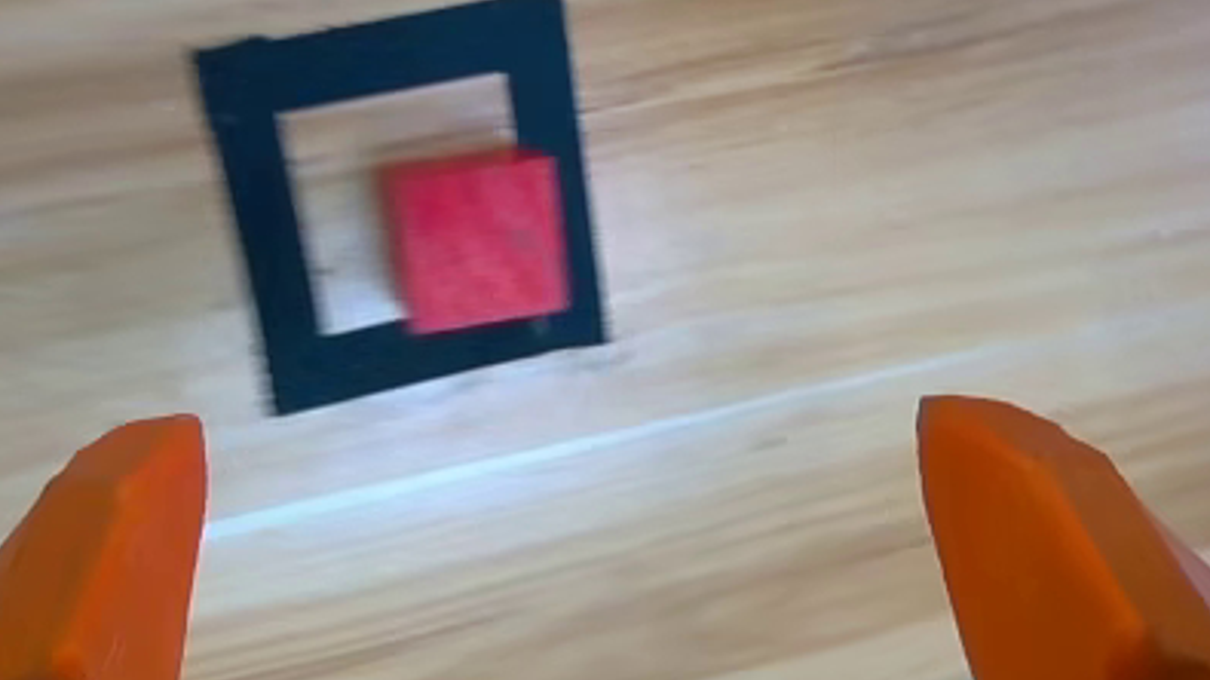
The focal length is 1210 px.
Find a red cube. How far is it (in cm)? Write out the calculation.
Pixel: (476, 222)
Endpoints: (466, 157), (491, 324)
Size in pixels = √((491 - 466)² + (324 - 157)²) = 169 px
Physical size ≈ 4.4 cm
Depth = focal length × physical size / size in pixels = 1210 × 4.4 / 169 = 31.5 cm
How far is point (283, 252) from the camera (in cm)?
33.4
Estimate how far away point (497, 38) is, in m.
0.330
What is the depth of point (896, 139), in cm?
35.9
